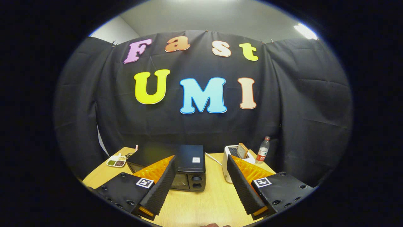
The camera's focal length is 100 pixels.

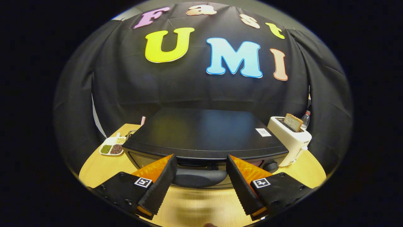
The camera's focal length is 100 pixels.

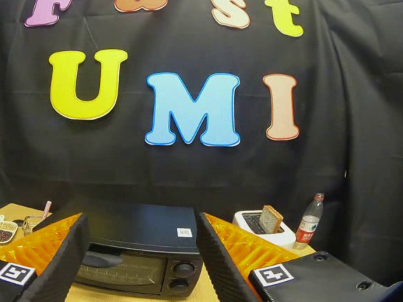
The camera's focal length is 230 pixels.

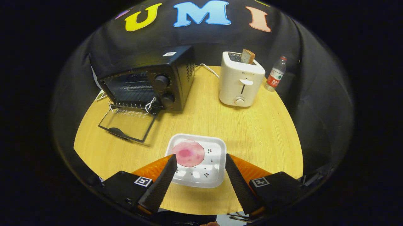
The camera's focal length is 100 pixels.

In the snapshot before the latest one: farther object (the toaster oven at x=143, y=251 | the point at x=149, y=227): point at x=149, y=227
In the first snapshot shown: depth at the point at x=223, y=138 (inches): 30
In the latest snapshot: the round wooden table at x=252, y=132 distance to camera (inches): 11
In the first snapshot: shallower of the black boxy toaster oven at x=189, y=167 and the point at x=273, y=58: black boxy toaster oven at x=189, y=167
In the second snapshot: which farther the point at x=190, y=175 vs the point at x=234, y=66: point at x=234, y=66
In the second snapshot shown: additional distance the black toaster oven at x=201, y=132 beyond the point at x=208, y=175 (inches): 3
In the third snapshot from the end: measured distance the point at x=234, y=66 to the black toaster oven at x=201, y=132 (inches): 20
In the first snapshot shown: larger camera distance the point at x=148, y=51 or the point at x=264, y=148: point at x=148, y=51
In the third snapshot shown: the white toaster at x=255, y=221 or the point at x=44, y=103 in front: white toaster at x=255, y=221
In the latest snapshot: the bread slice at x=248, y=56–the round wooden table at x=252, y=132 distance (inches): 11
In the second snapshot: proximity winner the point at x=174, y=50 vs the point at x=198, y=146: point at x=198, y=146
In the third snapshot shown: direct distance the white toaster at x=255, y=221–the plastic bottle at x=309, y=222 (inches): 8
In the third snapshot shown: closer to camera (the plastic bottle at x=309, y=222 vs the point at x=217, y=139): plastic bottle at x=309, y=222
